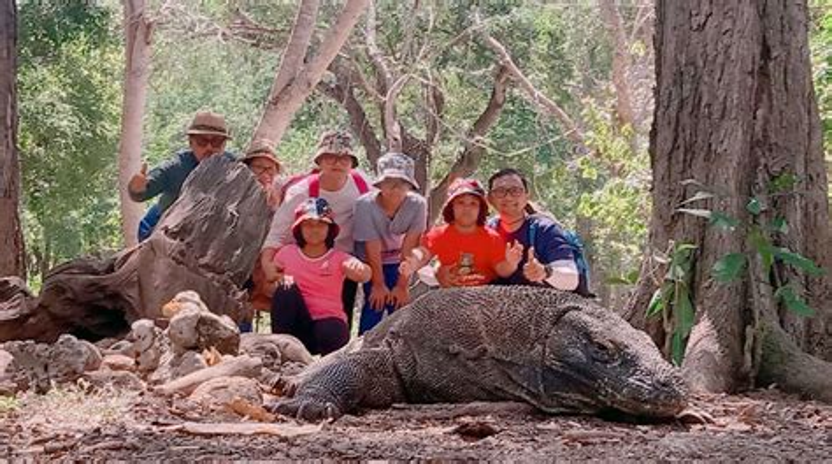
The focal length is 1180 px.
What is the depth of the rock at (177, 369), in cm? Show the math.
Edge pixels: (147, 377), (203, 355)
Physical span ≈ 22.2 cm
Apparent span = sqrt((203 - 147)^2 + (377 - 355)^2) = 60 px
Distance from the camera = focal length * physical span / apparent span = 1180 * 22.2 / 60 = 436.6 cm
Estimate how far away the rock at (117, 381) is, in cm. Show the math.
Edge pixels: (82, 377), (145, 384)
Physical span ≈ 22.0 cm
Apparent span = sqrt((145 - 82)^2 + (384 - 377)^2) = 63 px
Distance from the camera = focal length * physical span / apparent span = 1180 * 22.0 / 63 = 412.1 cm
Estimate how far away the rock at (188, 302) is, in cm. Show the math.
Edge pixels: (161, 312), (205, 304)
Physical span ≈ 17.7 cm
Apparent span = sqrt((205 - 161)^2 + (312 - 304)^2) = 45 px
Distance from the camera = focal length * physical span / apparent span = 1180 * 17.7 / 45 = 464.1 cm
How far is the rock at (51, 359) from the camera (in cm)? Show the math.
Edge pixels: (6, 369), (102, 356)
Physical span ≈ 34.0 cm
Apparent span = sqrt((102 - 6)^2 + (369 - 356)^2) = 97 px
Distance from the camera = focal length * physical span / apparent span = 1180 * 34.0 / 97 = 413.6 cm
